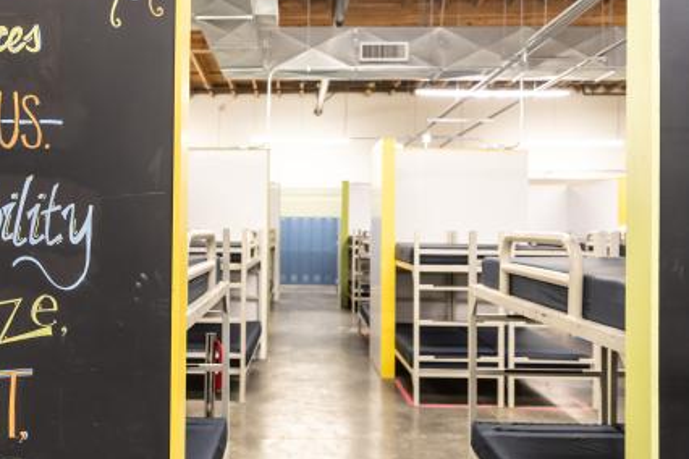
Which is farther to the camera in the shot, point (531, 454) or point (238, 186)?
point (238, 186)

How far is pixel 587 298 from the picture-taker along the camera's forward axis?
2200 millimetres

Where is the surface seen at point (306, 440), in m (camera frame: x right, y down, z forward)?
(-0.29, 1.53, 4.30)

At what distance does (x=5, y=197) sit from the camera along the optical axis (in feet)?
5.02

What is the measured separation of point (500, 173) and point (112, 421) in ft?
18.3

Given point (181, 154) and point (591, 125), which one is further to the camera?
point (591, 125)

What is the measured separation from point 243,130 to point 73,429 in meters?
12.1

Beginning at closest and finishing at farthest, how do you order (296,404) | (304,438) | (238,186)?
(304,438)
(296,404)
(238,186)

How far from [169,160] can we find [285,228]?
40.2ft

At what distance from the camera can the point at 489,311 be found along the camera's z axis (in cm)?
598

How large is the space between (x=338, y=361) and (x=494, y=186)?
260cm

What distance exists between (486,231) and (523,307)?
388cm

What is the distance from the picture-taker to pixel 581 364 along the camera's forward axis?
515cm

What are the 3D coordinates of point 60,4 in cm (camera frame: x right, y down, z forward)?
(-79, -63, 154)

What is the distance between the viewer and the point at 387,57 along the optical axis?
768 cm

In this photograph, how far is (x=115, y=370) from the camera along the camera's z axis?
1.57 meters

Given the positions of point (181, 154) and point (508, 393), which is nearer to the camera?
point (181, 154)

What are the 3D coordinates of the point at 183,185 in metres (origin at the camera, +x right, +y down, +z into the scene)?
(-0.45, -0.13, 1.61)

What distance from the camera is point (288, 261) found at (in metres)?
13.9

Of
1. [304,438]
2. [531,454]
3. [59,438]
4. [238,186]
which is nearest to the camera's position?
[59,438]

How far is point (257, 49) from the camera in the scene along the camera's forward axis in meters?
7.11

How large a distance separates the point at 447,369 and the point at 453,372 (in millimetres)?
62

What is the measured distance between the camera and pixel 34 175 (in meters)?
1.54
